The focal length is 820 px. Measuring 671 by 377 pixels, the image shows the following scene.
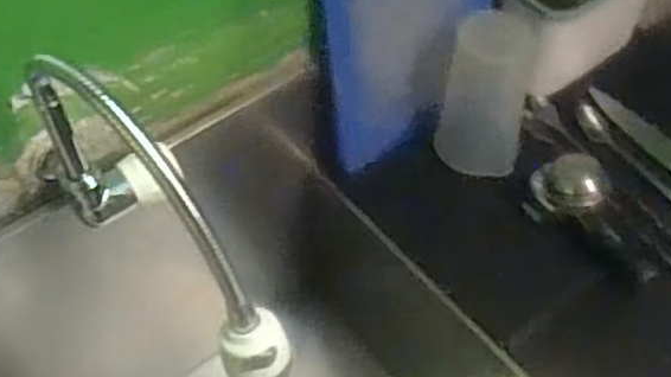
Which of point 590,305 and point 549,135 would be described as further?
point 549,135

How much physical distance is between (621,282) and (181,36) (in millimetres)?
490

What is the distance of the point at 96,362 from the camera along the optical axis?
3.756ft

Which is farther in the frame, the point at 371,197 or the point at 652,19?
the point at 652,19

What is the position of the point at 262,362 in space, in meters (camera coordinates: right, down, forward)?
(-0.051, 0.121, 0.577)

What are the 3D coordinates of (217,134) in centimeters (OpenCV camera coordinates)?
(-14.1, -6.5, 98.8)

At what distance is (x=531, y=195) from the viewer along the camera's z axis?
33.85 inches

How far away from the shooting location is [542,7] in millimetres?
946

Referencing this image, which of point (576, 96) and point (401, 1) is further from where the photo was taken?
point (576, 96)

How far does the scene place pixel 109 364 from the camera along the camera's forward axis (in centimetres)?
114.9

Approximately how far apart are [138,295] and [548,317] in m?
0.60

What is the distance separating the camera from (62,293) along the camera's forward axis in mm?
1141

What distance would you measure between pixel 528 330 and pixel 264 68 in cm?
37.3

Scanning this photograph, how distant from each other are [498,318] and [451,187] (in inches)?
5.73

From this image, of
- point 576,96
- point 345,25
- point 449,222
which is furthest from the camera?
point 576,96

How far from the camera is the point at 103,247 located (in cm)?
116.7

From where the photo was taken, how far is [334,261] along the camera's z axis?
3.404 ft

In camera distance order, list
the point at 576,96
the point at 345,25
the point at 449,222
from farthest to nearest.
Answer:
the point at 576,96, the point at 449,222, the point at 345,25

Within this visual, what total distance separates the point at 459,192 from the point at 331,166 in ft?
0.46

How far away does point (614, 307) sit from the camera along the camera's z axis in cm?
82.1

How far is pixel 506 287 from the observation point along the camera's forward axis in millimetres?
851

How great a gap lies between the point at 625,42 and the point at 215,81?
52.8 cm

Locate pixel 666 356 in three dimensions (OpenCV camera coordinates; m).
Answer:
(0.330, 0.167, 0.814)
